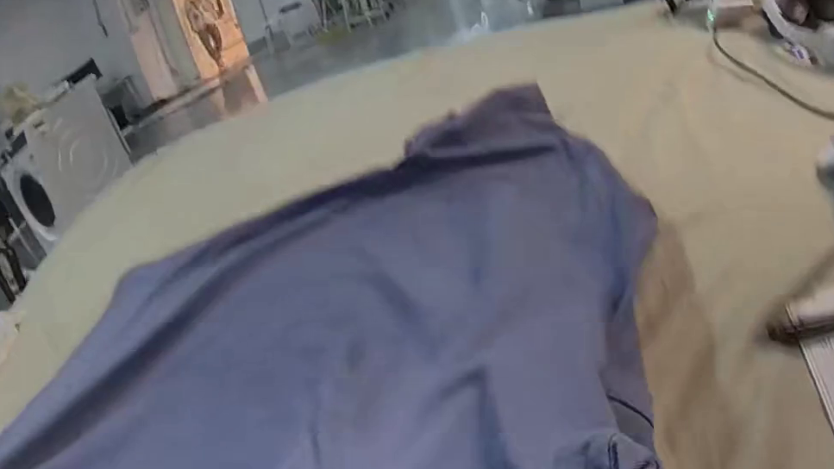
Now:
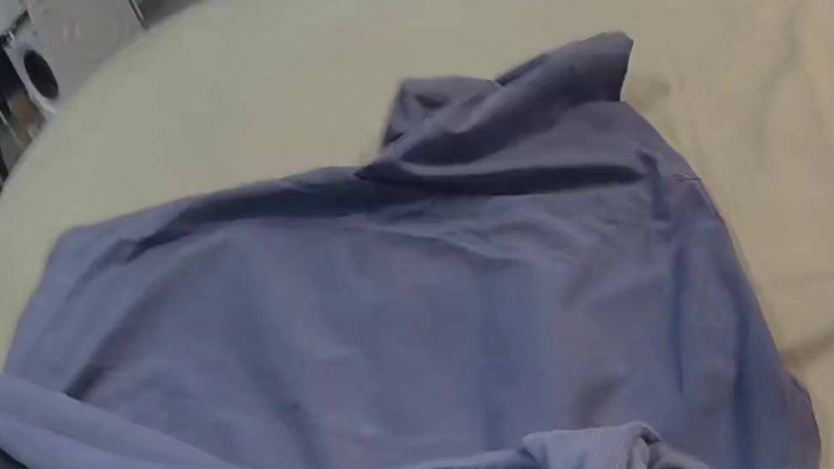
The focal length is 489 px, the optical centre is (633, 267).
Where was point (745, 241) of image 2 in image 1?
[634, 188]
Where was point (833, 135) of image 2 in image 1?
[694, 131]
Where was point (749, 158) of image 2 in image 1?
[636, 151]
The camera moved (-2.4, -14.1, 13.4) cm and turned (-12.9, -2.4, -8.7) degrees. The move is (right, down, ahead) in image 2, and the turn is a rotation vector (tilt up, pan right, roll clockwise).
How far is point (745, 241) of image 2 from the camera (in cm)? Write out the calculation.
In image 1: (634, 188)
Lens distortion: small
Corrected for the turn = (634, 188) rotated by (12.9, 2.4, 8.7) degrees = (677, 72)
Disparity in y = 72 − 241 = -169 px
Pixels from centre = 72 − 267 = -195 px
Depth = (focal length × move down − pixels from centre × move ahead) ÷ disparity = (489 × (-14.1) − (-195) × 13.4) ÷ (-169) = (-6894.9 − (-2613)) ÷ (-169) = -4281.9 ÷ (-169) = 25.3 cm
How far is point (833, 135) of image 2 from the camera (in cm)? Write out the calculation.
In image 1: (694, 131)
Lens distortion: too large to triangulate
Depth by eye ≈ 30.2 cm
